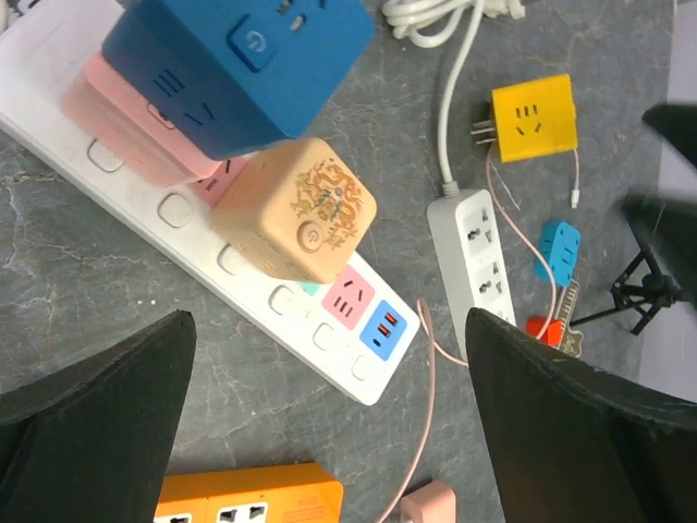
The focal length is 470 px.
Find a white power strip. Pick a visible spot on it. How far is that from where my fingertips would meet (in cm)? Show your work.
Where the fingertips would meet: pixel (328, 322), depth ≈ 14.9 cm
White power strip: pixel (463, 217), depth ≈ 38.0 cm
Ahead = object depth - fingertip depth = 38.0 - 14.9 = 23.1 cm
Right of the fingertips ≈ 10.6 cm
Down from the fingertips ≈ -5.6 cm
Total distance = √(ahead² + right² + down²) = √(23.1² + 10.6² + (-5.6)²) = 26.0 cm
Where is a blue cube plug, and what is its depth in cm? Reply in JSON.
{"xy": [239, 65], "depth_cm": 13.7}
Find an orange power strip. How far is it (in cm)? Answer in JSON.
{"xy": [290, 493], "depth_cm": 30.3}
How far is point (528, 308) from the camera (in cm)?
50.2
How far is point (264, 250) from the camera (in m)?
0.235
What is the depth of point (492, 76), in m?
0.434
